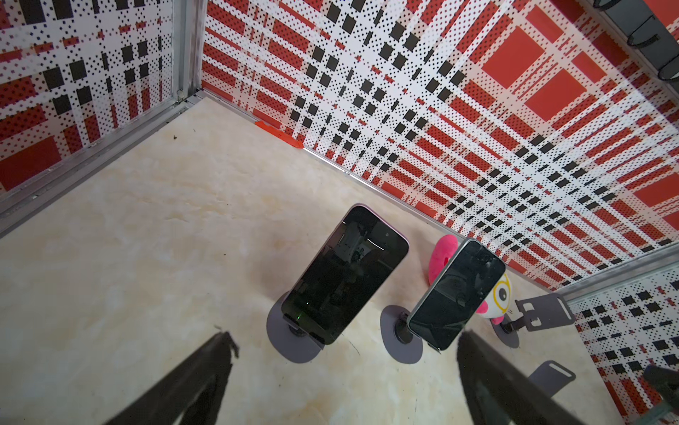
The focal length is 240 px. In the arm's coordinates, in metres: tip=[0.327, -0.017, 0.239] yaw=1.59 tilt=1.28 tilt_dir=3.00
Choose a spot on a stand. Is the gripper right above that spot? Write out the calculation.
Stand: at (298, 347)
Going straight down, the gripper lands at: (232, 419)
Error right in the image ≈ 0.058 m
Error up in the image ≈ 0.069 m
Image right, in the arm's axes = (cos(yaw), sin(yaw)) = (cos(1.59), sin(1.59)) = (-0.019, 1.000)
Image up, in the arm's axes = (-sin(yaw), cos(yaw)) = (-1.000, -0.019)
Move = error right · image right + error up · image up = 0.058 · (-0.019, 1.000) + 0.069 · (-1.000, -0.019) = (-0.070, 0.057) m
New position = tip + move = (0.327, -0.017) + (-0.070, 0.057) = (0.257, 0.040) m
Length of the move = √((-0.070)² + 0.057²) = 0.090 m
Lined up (within 0.02 m)? 0.090 ≥ 0.02, so no
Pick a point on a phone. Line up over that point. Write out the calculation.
Phone: at (364, 250)
Going straight down, the gripper lands at: (232, 419)
Error right in the image ≈ 0.064 m
Error up in the image ≈ 0.111 m
Image right, in the arm's axes = (cos(yaw), sin(yaw)) = (cos(1.59), sin(1.59)) = (-0.019, 1.000)
Image up, in the arm's axes = (-sin(yaw), cos(yaw)) = (-1.000, -0.019)
Move = error right · image right + error up · image up = 0.064 · (-0.019, 1.000) + 0.111 · (-1.000, -0.019) = (-0.112, 0.062) m
New position = tip + move = (0.327, -0.017) + (-0.112, 0.062) = (0.215, 0.045) m
Length of the move = √((-0.112)² + 0.062²) = 0.128 m
Lined up to begin with (within 0.02 m)? 0.128 ≥ 0.02, so no
